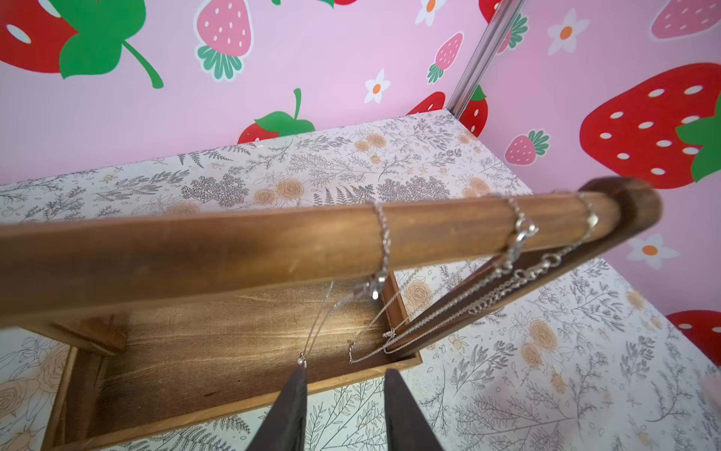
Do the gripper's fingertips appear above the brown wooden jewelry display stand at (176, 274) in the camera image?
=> No
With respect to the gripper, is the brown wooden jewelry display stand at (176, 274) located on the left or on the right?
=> Left
